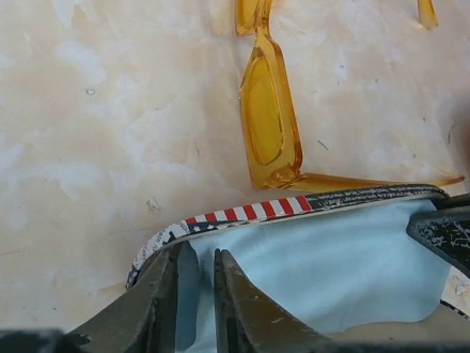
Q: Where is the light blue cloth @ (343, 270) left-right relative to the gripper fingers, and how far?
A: Close to 2.5 inches right.
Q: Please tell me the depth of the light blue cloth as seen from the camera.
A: Close to 7.2 inches.
